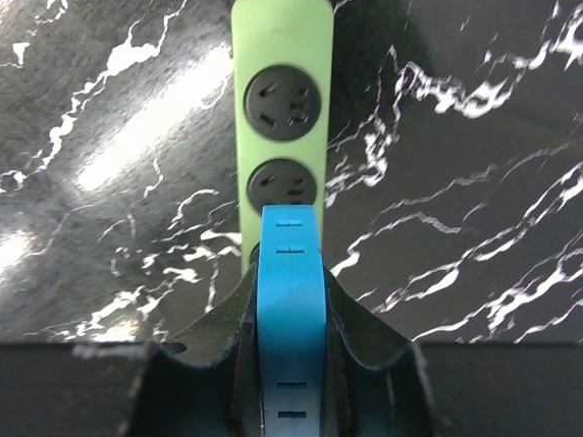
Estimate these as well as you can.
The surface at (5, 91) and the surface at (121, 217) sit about 3.5 inches from each other.
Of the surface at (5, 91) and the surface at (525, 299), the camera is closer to the surface at (5, 91).
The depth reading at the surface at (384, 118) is 8.9 inches.
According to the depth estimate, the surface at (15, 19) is 7.7 inches from the camera.
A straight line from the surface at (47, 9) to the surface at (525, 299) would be 13.7 inches long.
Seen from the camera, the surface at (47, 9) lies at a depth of 7.6 inches.
